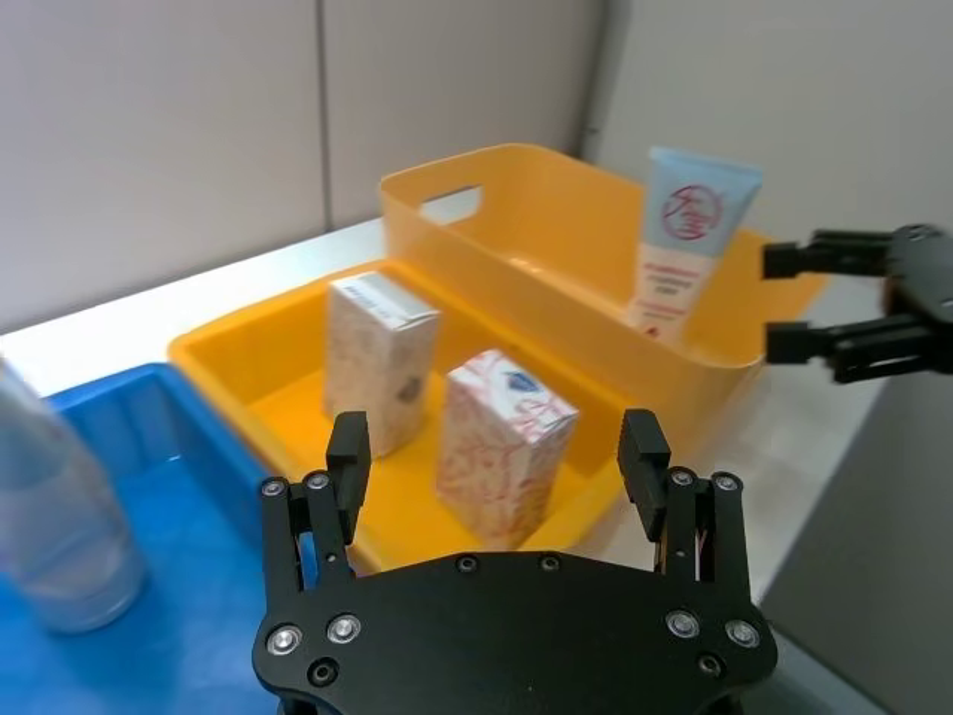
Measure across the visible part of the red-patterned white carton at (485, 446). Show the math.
Actual span ≈ 6.5 cm
Opposite edges: (442, 432), (556, 470)
Span in pixels = sqrt((556 - 442)^2 + (470 - 432)^2) = 120 px
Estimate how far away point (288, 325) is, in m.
0.39
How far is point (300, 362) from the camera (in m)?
0.42
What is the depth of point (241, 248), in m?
0.55
